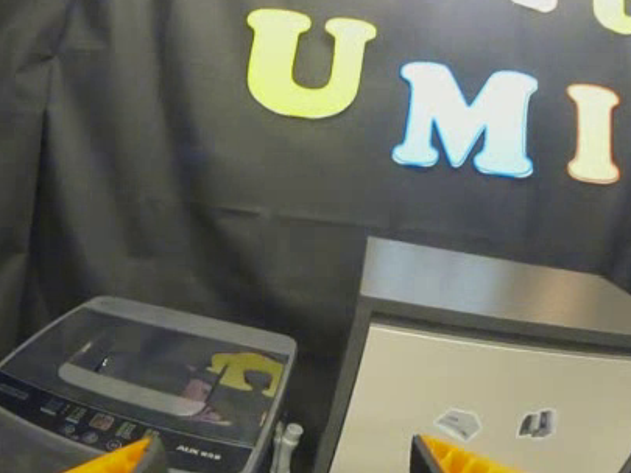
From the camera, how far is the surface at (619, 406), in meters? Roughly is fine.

0.46 m

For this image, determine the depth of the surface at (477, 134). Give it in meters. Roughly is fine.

1.22 m

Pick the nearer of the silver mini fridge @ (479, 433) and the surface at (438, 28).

the silver mini fridge @ (479, 433)

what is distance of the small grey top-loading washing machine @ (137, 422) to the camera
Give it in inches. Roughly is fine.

21 in

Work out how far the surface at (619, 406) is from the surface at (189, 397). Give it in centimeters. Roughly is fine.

52 cm

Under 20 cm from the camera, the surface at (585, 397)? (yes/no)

no

